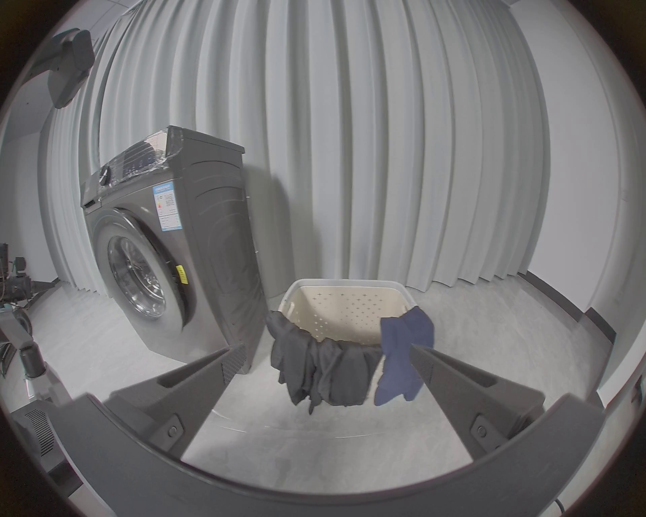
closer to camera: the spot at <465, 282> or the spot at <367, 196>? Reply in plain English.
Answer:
The nearer to the camera, of the spot at <465, 282> and the spot at <367, 196>, is the spot at <367, 196>.
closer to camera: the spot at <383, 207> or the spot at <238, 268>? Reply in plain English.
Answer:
The nearer to the camera, of the spot at <383, 207> and the spot at <238, 268>, is the spot at <238, 268>.
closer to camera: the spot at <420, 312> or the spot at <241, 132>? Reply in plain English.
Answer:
The nearer to the camera, of the spot at <420, 312> and the spot at <241, 132>, is the spot at <420, 312>.
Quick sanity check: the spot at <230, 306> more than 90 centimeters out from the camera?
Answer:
No.
